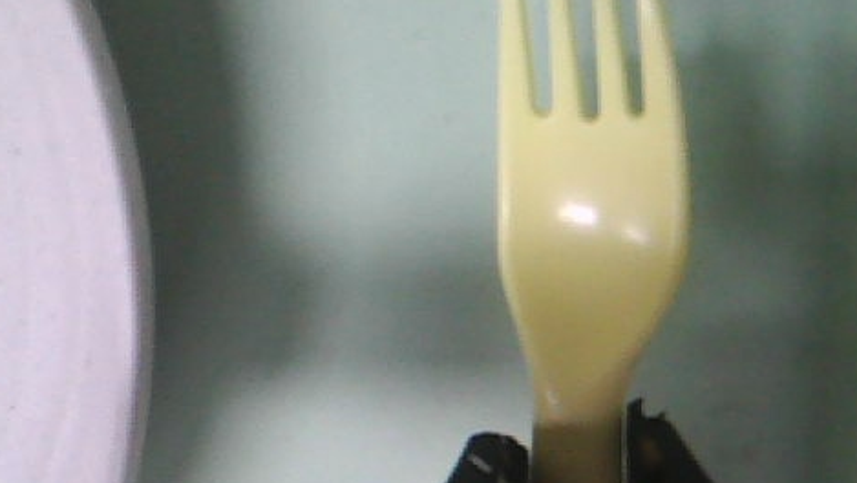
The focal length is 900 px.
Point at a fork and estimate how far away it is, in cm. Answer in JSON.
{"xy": [592, 187], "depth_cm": 11.1}
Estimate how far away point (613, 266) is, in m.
0.110
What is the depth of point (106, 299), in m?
0.132
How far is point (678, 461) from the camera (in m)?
0.101
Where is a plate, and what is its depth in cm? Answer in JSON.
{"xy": [61, 236], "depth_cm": 14.3}
